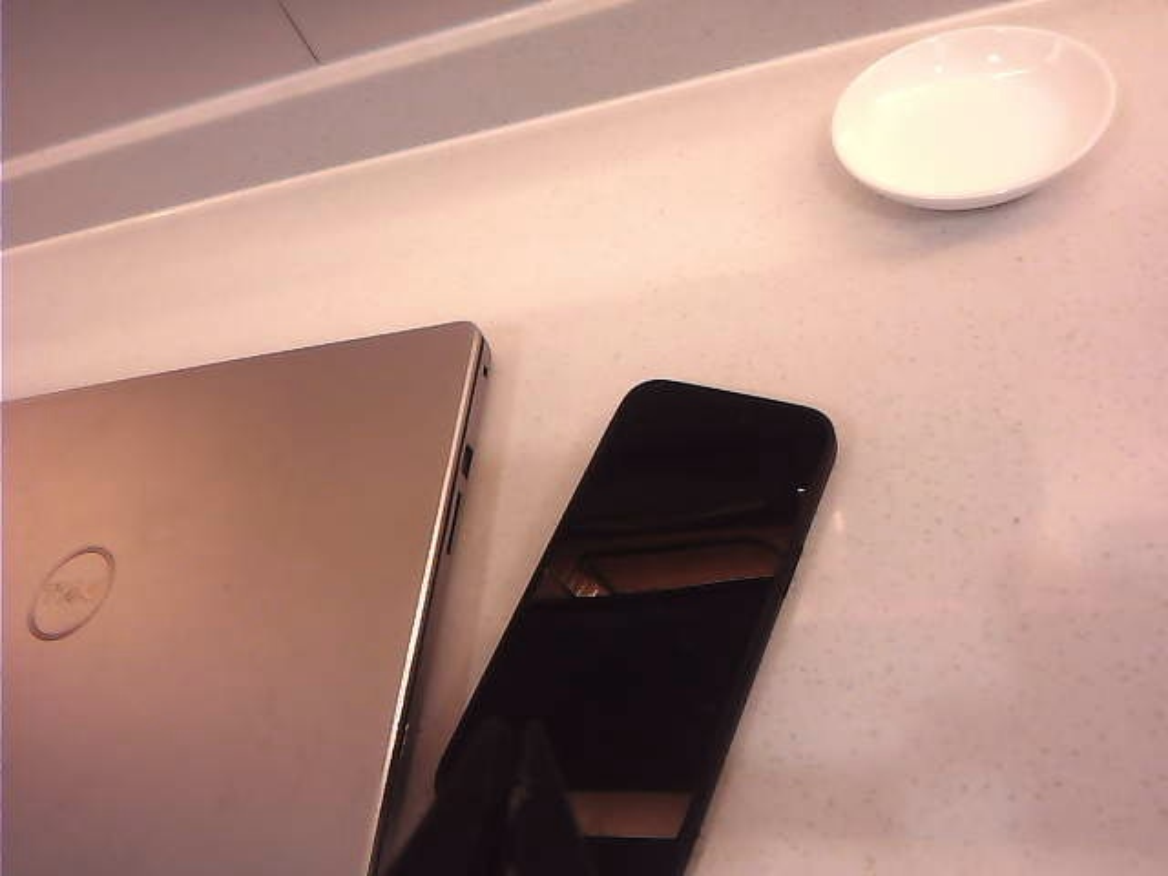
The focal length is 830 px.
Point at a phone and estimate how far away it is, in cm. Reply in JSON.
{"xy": [639, 630], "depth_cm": 25.6}
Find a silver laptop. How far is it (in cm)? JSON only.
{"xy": [229, 530], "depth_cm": 32.4}
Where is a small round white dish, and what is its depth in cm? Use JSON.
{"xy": [962, 119], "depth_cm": 34.0}
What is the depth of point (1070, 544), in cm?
24.1
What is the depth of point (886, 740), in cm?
22.8
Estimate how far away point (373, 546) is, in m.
0.30
